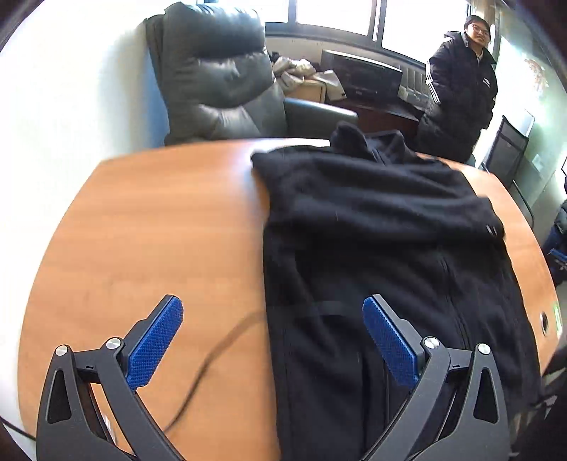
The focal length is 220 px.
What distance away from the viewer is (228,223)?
0.293m

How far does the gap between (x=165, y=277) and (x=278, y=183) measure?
0.629 feet

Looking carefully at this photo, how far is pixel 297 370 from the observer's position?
16.6cm

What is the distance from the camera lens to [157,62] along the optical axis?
51.6cm

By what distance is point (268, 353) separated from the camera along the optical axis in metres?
0.190

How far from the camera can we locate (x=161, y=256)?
0.842 ft

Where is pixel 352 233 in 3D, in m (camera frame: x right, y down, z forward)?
(0.096, 0.001, 0.258)

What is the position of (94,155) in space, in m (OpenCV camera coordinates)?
(-0.482, -0.206, 0.404)

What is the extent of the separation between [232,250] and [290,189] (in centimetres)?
10.9

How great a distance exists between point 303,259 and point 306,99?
119.6 cm

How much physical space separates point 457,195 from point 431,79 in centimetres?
110.1

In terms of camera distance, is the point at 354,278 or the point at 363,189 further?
the point at 363,189

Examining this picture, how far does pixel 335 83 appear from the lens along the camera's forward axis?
1032 millimetres

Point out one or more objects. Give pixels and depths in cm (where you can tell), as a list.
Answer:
- grey armchair (215,74): 62.7 cm
- black fleece jacket (382,227): 26.5 cm
- thin dark cable (213,351)
- wooden worktop (160,231): 28.5 cm

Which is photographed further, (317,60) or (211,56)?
(317,60)

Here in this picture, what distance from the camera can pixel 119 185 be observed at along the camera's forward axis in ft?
1.177

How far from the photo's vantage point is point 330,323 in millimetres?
193

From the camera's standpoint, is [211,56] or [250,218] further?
[211,56]
